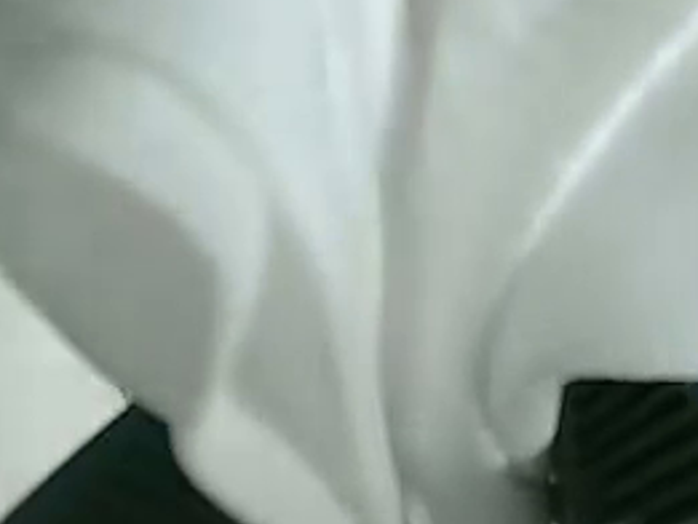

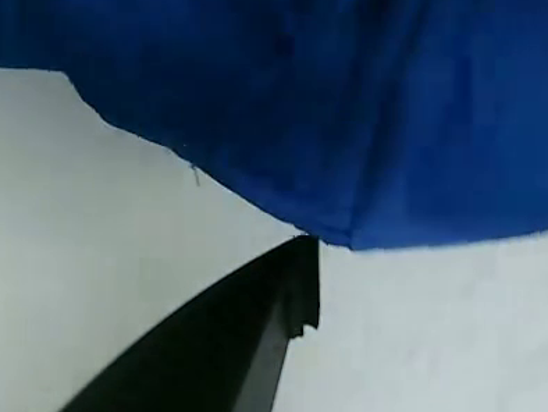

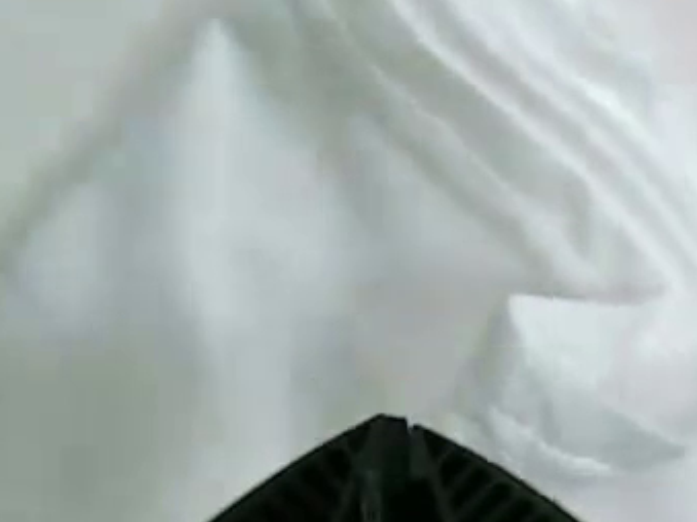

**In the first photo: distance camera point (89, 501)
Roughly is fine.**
It's 11 cm away.

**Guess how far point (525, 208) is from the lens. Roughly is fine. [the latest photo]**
Close to 19 cm.

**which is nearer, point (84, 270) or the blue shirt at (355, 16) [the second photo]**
The blue shirt at (355, 16) is the nearer one.

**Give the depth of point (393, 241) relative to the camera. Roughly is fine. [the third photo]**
Close to 20 cm.

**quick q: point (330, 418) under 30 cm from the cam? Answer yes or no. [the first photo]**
yes

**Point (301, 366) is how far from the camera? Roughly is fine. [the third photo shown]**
Looks like 20 cm.

